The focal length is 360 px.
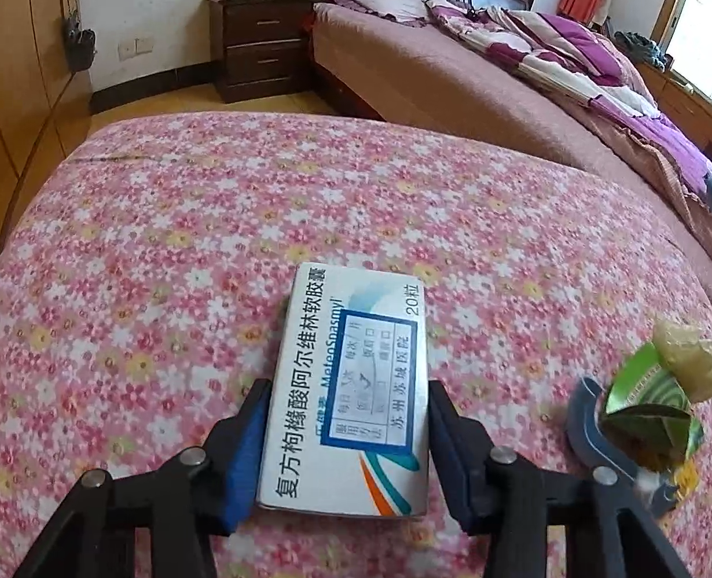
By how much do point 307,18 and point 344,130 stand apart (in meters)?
1.466

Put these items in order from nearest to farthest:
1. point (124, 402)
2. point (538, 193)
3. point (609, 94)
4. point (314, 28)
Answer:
point (124, 402), point (538, 193), point (609, 94), point (314, 28)

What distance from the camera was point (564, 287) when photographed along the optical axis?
177 millimetres

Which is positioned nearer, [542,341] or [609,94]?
[542,341]

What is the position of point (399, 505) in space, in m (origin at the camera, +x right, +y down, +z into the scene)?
(0.012, 0.061, 0.087)

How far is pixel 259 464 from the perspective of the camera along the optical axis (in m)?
0.090

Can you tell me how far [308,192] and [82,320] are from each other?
134mm

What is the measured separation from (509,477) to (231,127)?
0.254 meters

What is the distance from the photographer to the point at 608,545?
42 millimetres

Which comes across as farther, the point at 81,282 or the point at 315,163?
the point at 315,163

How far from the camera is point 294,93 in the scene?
4.840ft

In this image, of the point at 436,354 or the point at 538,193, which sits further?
the point at 538,193

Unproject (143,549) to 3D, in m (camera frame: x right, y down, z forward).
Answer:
(-0.070, 0.086, 0.078)

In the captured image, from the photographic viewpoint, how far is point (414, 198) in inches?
7.90

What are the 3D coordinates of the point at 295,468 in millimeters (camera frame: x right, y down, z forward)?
(-17, 50, 90)

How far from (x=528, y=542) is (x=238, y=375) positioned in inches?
4.25

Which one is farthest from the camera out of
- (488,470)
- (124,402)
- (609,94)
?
(609,94)

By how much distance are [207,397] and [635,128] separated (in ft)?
3.304

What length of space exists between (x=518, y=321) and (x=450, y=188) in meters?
0.099

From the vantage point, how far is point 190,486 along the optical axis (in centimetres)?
6.3

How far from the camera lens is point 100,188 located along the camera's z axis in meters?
0.175

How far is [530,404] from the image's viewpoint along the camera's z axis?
0.433 ft

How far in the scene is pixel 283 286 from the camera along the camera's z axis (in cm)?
15.0
